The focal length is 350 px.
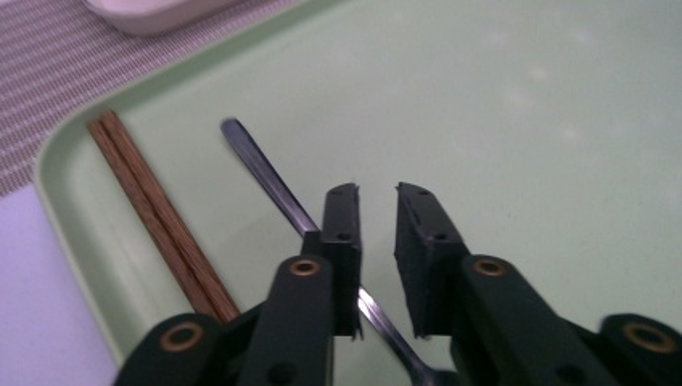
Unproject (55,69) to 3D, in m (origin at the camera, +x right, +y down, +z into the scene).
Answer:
(-0.159, -0.069, 0.192)

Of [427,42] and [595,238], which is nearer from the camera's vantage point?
[595,238]

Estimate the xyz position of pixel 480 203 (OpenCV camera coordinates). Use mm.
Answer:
(60, 4, 152)

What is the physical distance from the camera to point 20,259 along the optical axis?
5.47 inches

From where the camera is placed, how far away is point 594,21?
0.215m

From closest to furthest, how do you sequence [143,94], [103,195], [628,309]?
[628,309] → [103,195] → [143,94]

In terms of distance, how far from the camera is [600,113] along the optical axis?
177 millimetres

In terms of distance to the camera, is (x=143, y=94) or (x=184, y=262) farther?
(x=143, y=94)

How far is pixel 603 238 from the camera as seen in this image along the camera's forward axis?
14.4cm

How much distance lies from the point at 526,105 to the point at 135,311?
0.200m

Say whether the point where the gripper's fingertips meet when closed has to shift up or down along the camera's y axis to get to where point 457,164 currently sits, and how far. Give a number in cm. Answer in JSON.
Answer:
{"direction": "up", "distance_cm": 2.1}

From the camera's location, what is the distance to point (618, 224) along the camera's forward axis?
147 mm

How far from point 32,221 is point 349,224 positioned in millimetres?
148

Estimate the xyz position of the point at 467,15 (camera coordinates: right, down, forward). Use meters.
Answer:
(0.078, -0.111, 0.216)

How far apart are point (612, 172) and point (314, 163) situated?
13.7 cm

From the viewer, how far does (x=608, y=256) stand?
0.460 ft

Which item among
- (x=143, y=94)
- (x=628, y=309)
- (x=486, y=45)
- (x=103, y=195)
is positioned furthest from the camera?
(x=486, y=45)

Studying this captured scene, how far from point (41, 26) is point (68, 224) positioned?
0.155m

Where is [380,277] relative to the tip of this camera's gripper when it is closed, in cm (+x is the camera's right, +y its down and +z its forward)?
(0.5, 2.5, 2.2)

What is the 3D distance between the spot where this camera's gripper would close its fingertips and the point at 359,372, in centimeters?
5.5

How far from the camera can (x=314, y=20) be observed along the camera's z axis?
0.211 m

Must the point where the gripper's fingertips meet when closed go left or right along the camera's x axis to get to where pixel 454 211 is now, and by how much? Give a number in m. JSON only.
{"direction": "right", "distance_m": 0.039}

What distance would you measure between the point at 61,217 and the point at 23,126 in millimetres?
75

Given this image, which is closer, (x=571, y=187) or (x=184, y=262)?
(x=184, y=262)

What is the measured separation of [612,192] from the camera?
6.09 inches

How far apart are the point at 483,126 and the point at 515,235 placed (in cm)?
5.8

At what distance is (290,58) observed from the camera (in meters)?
0.195
